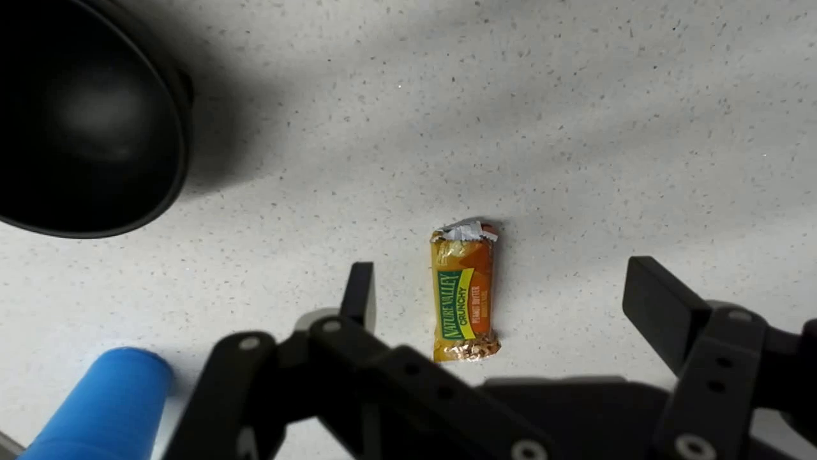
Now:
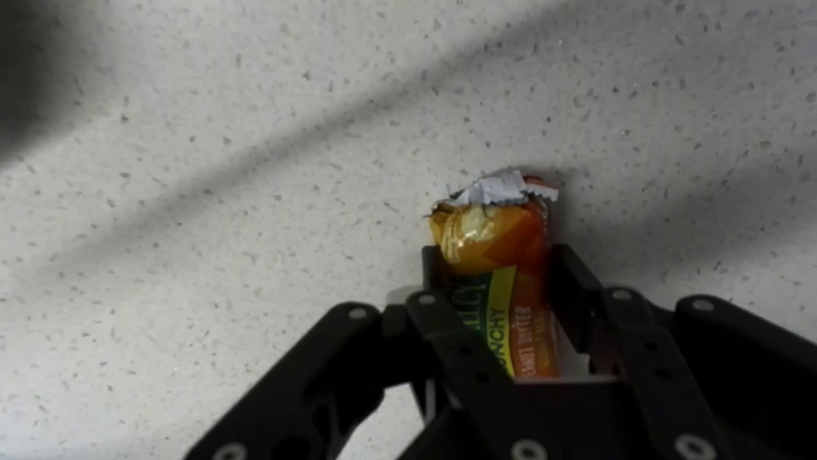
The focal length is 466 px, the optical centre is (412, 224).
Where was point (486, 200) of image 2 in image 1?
[463, 238]
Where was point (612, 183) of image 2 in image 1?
[527, 230]
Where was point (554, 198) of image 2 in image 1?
[495, 240]
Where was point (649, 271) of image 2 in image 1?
[541, 273]
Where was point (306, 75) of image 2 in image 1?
[382, 168]
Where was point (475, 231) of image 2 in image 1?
[455, 251]
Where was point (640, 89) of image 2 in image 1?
[546, 190]
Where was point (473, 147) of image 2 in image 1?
[460, 208]
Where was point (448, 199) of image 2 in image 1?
[443, 232]
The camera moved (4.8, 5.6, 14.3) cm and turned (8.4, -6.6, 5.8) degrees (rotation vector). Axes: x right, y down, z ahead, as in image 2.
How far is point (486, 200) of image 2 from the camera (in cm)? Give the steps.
Match in image 1: (463, 238)
Lens distortion: small
Without the rotation = (463, 238) rotated by (-8.4, 6.6, -5.8) degrees = (524, 300)
Shift in y = 300 − 200 = 100 px
Pixels from centre = 300 − 224 = 76 px
Depth = (focal length × move down − pixels from centre × move ahead) / shift = (466 × 5.6 − 76 × 14.3) / 100 = (2609.6 − 1086.8) / 100 = 1522.8 / 100 = 15.2 cm
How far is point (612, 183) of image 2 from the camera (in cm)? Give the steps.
Match in image 1: (527, 230)
Lens distortion: small
Without the rotation = (527, 230) rotated by (-8.4, 6.6, -5.8) degrees = (591, 285)
Shift in y = 285 − 183 = 102 px
Pixels from centre = 285 − 224 = 61 px
Depth = (focal length × move down − pixels from centre × move ahead) / shift = (466 × 5.6 − 61 × 14.3) / 102 = (2609.6 − 872.3) / 102 = 1737.3 / 102 = 17.0 cm
